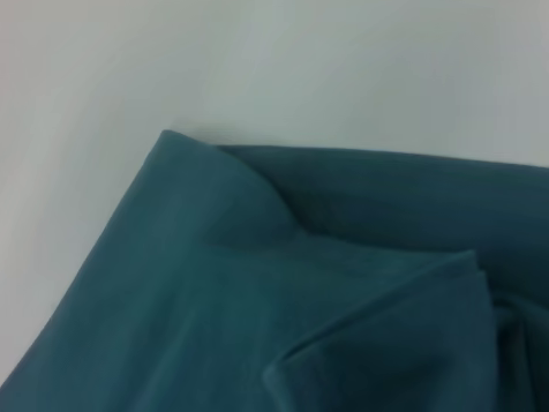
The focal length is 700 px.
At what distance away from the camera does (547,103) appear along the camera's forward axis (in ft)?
0.888

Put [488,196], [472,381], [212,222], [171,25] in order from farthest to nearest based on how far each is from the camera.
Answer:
[171,25] → [212,222] → [488,196] → [472,381]

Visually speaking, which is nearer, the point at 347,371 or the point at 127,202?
the point at 347,371

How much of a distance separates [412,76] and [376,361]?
15.0 cm

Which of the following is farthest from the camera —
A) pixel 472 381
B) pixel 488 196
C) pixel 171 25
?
pixel 171 25

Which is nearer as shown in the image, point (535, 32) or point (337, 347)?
point (337, 347)

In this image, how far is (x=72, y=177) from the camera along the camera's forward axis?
40.6 cm

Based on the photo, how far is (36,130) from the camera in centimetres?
44.4

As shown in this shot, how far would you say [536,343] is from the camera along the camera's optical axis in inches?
8.31

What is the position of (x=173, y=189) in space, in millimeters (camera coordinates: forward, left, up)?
(326, 47, 7)

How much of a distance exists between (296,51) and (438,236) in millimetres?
137

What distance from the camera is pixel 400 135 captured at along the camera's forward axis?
0.299 m

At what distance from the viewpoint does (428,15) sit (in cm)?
31.7

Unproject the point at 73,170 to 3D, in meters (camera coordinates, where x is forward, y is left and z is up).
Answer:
(0.408, 0.117, 0.021)

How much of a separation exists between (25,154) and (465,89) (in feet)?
0.906

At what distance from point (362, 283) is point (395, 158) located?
0.269 feet

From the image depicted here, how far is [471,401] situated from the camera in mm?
195

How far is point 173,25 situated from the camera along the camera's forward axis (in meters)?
0.411

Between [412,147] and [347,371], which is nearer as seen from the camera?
[347,371]

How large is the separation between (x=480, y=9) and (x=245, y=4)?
13.5cm

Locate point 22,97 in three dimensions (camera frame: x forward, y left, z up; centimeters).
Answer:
(46.6, 16.5, 7.1)

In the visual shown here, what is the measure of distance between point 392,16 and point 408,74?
3.5cm

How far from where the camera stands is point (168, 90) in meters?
0.391
